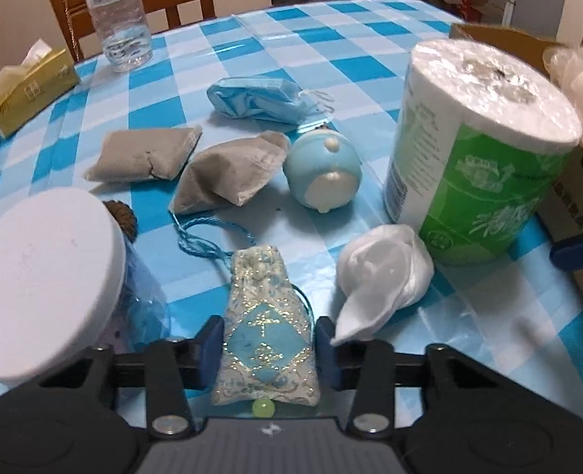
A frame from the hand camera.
farther of the crumpled white cloth near (380, 274) and the folded blue face mask near (256, 98):
The folded blue face mask
depth of the white-lidded jar near (41, 283):
0.107 m
camera depth of the wrapped toilet roll near (472, 151):
0.126 m
the point at (191, 177) to the brocade sachet pouch near (266, 348) straight line:
0.120 m
the round blue squishy toy near (323, 176) distance from lens:
0.180 m
depth diff the point at (191, 177) - the point at (45, 328):
0.102 m
the white-lidded jar near (41, 283) / the folded blue face mask near (256, 98) distance:
0.202 m
depth order the point at (254, 11) vs the brocade sachet pouch near (266, 348) - farther:
The point at (254, 11)
